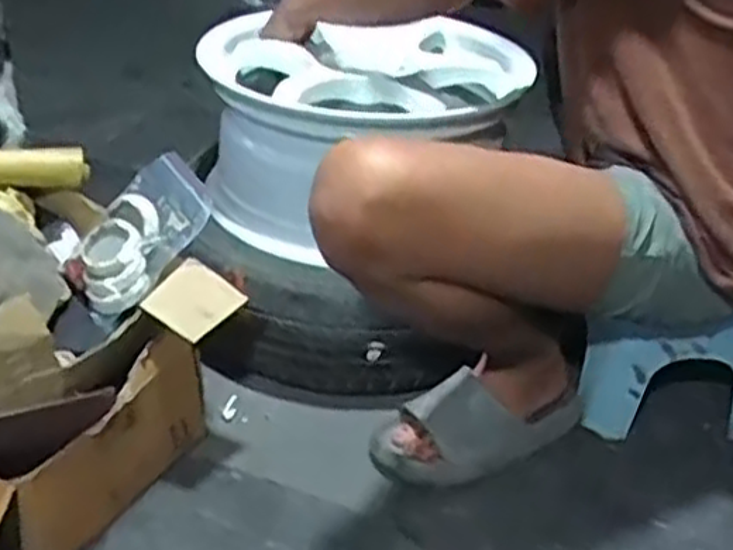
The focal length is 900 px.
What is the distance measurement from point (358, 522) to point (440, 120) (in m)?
0.464

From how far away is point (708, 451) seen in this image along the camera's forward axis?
108.9cm

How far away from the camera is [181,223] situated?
1028 millimetres

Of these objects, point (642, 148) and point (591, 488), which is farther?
point (591, 488)

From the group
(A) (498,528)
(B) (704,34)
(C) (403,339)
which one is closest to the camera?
(B) (704,34)

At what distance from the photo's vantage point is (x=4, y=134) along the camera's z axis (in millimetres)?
1299

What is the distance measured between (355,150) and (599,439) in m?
0.578

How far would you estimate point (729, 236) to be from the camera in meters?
0.900

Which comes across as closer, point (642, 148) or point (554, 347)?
point (642, 148)

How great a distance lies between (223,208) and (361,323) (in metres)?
0.271

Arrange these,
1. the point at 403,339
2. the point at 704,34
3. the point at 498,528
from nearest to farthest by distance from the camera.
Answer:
the point at 704,34 < the point at 498,528 < the point at 403,339

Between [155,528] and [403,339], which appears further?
[403,339]

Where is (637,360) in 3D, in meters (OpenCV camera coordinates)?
(0.322, 0.101, 1.060)

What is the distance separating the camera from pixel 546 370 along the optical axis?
1.080 metres

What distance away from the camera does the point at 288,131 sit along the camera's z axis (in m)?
1.098

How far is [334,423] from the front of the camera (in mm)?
1129

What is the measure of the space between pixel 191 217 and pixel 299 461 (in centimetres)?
31.4

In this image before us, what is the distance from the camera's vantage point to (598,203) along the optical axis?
2.842 ft

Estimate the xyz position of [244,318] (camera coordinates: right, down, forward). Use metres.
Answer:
(-0.152, 0.054, 1.140)

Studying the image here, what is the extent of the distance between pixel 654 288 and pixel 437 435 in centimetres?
30.4

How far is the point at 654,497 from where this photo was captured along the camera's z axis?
1058mm

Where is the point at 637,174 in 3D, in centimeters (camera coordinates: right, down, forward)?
(28.4, -10.6, 93.4)

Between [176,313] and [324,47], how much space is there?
509 mm
